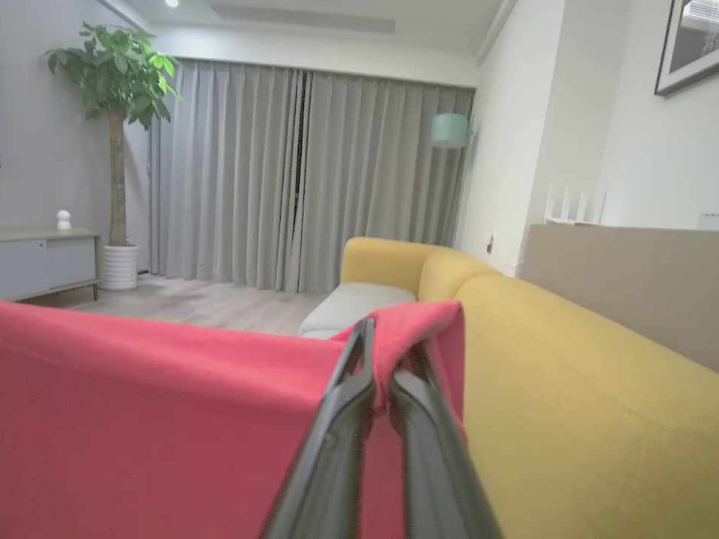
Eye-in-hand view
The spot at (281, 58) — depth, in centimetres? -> ~341.7 centimetres
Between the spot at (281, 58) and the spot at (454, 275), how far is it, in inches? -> ~111.6 inches
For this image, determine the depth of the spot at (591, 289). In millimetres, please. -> ~1032 millimetres
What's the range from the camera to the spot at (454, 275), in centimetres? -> ~161.5 centimetres
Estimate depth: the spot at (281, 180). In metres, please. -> ~3.584 metres
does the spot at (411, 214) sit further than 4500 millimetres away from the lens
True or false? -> False
